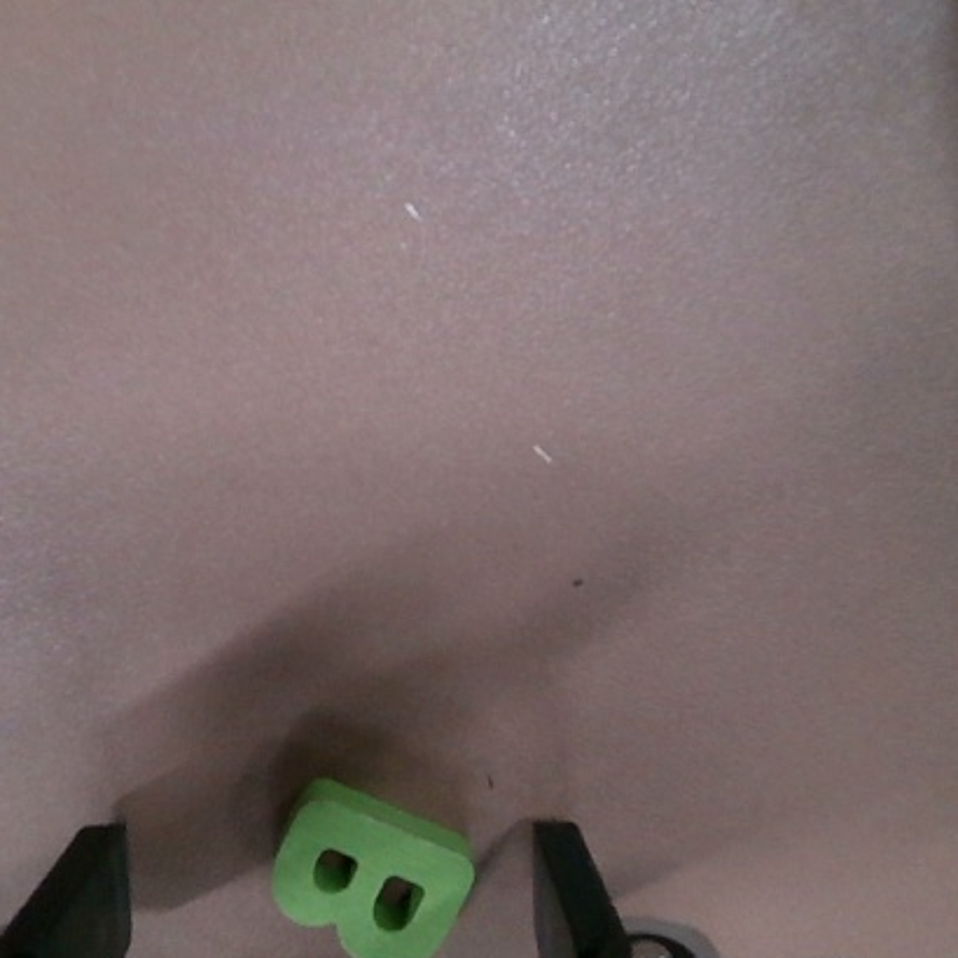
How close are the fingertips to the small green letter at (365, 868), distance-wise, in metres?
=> 0.018 m
